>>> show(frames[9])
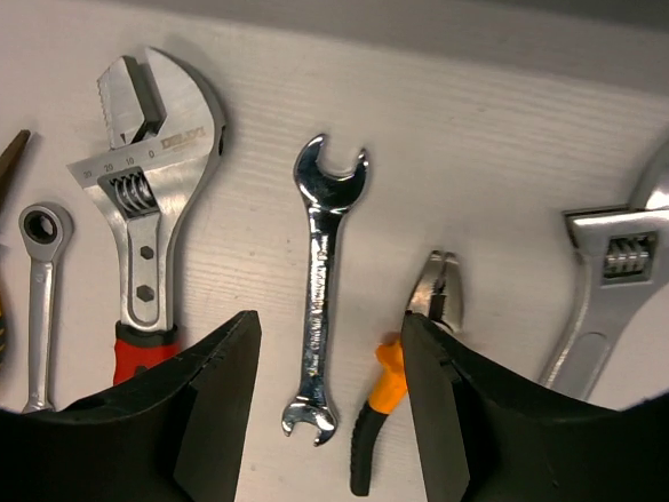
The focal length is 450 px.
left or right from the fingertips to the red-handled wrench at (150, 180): left
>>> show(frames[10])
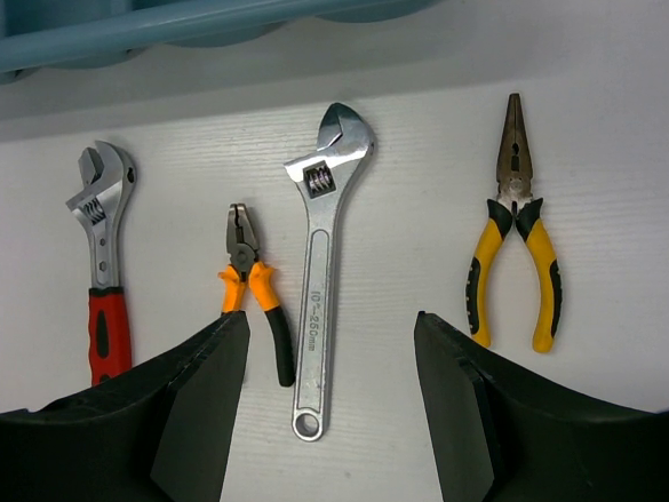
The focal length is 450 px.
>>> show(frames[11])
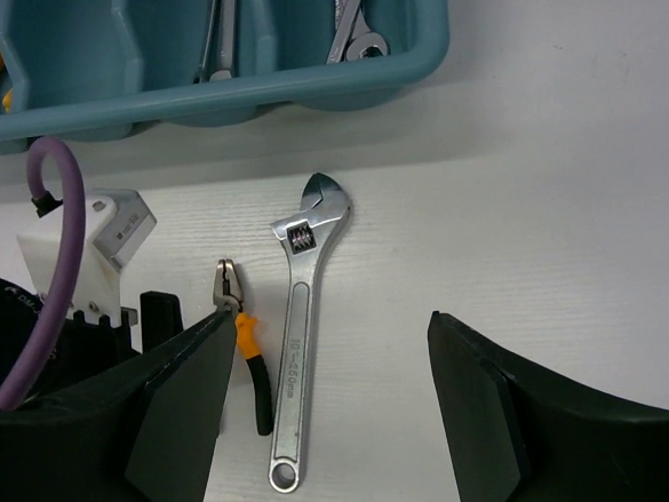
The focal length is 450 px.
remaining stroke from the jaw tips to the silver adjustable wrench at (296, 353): 9.0 centimetres
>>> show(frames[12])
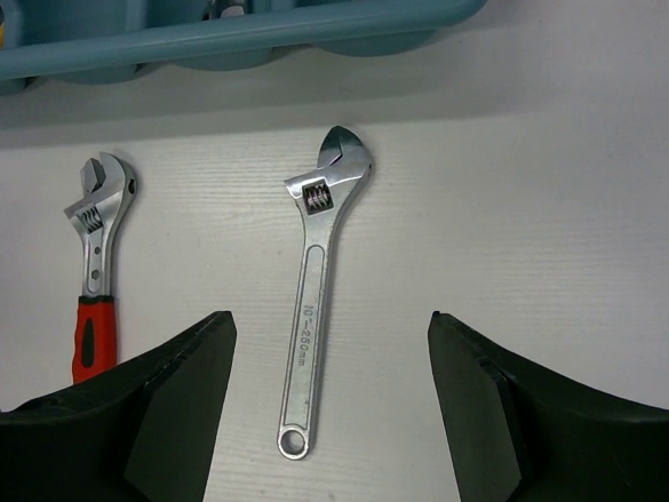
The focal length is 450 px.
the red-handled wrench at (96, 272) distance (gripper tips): 30.3 centimetres
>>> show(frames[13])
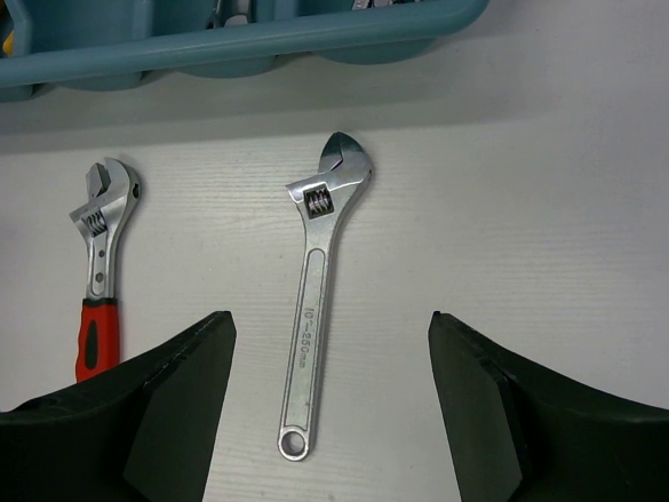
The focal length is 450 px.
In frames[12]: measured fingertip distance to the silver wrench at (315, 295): 18.1 centimetres
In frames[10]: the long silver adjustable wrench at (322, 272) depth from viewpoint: 32.4 centimetres
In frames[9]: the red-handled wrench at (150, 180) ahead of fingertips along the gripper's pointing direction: 6.2 centimetres
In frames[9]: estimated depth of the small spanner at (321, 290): 20.7 centimetres
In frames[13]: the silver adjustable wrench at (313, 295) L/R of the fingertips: left
